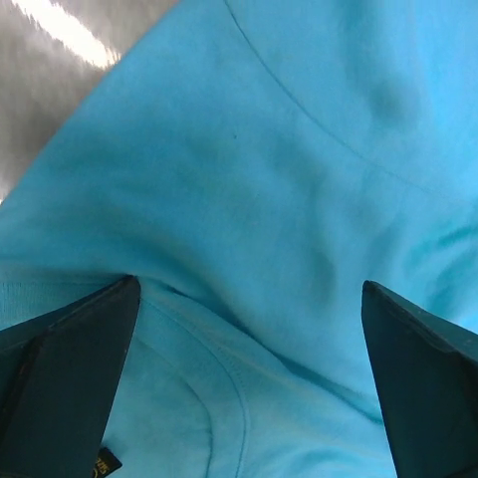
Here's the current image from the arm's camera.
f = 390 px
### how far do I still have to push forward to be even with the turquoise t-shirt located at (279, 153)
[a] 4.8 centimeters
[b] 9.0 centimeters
a

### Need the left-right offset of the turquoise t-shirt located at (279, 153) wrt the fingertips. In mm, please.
right: 12 millimeters

